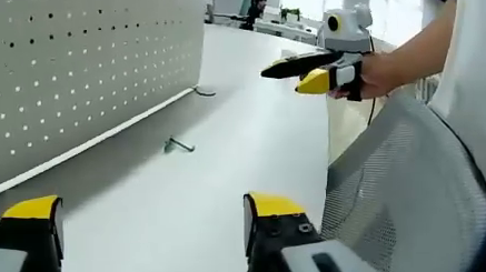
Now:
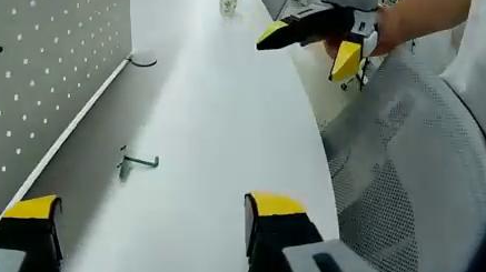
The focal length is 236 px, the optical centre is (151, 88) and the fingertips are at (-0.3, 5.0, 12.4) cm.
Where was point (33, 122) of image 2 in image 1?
[93, 110]
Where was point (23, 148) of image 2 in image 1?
[80, 124]
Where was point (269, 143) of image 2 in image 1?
[283, 160]
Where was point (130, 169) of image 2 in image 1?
[173, 148]
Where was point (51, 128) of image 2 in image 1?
[108, 118]
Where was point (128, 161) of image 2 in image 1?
[173, 142]
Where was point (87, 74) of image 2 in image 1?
[152, 89]
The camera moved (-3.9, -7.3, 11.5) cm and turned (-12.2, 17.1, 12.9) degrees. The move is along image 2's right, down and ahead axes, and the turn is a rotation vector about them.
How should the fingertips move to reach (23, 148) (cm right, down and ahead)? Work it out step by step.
In image 1: (80, 124)
Lens distortion: too large to triangulate
Depth ≈ 21.9 cm
Right of the camera ≈ -13.6 cm
Down from the camera ≈ 6.4 cm
From the fingertips = (right, down, depth) - fingertips = (-13.6, 6.4, 21.9) - (-0.3, 5.0, 12.4) = (-13.3, 1.4, 9.5) cm
Between the fingers? no
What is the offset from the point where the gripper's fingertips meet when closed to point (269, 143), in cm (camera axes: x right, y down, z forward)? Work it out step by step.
In image 1: (283, 160)
Lens distortion: too large to triangulate
Depth ≈ 28.2 cm
Right of the camera ≈ 15.8 cm
Down from the camera ≈ 7.4 cm
From the fingertips = (right, down, depth) - fingertips = (15.8, 7.4, 28.2) - (-0.3, 5.0, 12.4) = (16.1, 2.4, 15.8) cm
Between the fingers? no
